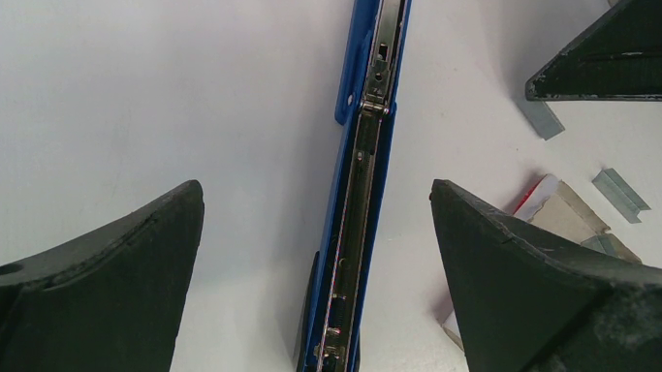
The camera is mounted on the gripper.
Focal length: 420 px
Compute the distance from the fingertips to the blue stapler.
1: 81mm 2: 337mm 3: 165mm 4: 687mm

1: 81mm

